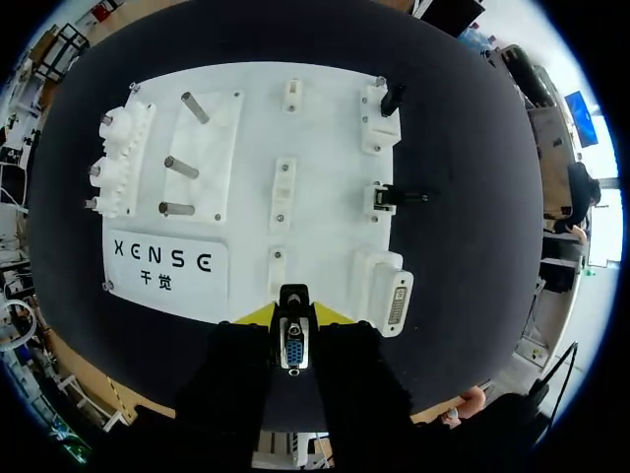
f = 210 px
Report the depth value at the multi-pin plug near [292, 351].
9.4 centimetres.

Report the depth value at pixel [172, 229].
15.7 centimetres.

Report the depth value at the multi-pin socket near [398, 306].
11.7 centimetres.

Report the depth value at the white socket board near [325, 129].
16.4 centimetres.

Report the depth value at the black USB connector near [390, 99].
12.4 centimetres.

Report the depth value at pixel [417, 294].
18.9 centimetres.

